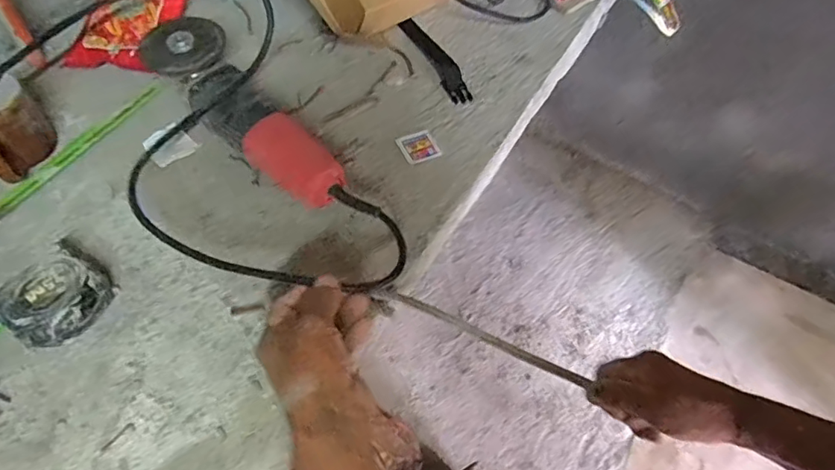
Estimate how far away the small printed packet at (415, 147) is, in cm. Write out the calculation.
Edge pixels: (401, 153), (435, 141)
Physical size ≈ 4.5 cm
Size in the image = √((435 − 401)² + (153 − 141)²) = 36 px
Focal length ≈ 530 px
Depth = focal length × physical size ÷ size in the image = 530 × 4.5 ÷ 36 = 66.2 cm
